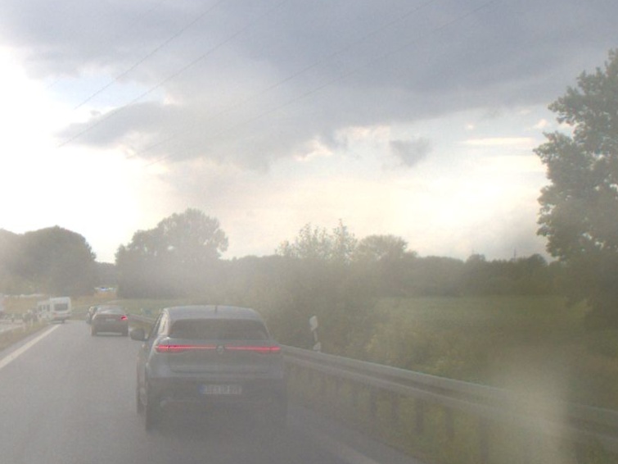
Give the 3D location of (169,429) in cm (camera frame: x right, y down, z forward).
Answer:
(-158, 214, 1495)

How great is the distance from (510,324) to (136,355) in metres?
12.1

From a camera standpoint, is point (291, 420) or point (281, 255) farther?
point (281, 255)

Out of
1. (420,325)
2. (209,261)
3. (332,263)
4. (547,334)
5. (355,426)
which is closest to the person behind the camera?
(209,261)

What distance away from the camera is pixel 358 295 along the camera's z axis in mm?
39822

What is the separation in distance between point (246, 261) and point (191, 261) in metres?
0.65

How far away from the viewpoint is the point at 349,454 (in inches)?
554

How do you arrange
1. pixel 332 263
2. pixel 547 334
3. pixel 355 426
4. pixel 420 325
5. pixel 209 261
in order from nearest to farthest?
pixel 209 261, pixel 355 426, pixel 547 334, pixel 420 325, pixel 332 263

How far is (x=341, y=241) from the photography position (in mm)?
39385

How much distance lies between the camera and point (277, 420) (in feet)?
49.8

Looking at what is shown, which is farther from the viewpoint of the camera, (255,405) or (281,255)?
(281,255)

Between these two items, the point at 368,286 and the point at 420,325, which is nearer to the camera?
the point at 420,325

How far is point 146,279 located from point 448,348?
1512 centimetres

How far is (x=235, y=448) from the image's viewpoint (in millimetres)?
15013

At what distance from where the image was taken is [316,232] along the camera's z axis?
39.5 metres

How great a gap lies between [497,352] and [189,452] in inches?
460

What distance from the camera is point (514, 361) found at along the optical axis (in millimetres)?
25092

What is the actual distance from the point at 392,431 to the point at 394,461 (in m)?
2.75

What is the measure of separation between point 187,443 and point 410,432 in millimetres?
3041

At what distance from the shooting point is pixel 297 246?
130ft

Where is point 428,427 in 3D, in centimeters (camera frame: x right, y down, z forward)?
(147, 232, 1665)

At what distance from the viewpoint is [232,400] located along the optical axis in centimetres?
1506

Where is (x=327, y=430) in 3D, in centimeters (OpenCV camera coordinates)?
(23, 237, 1662)
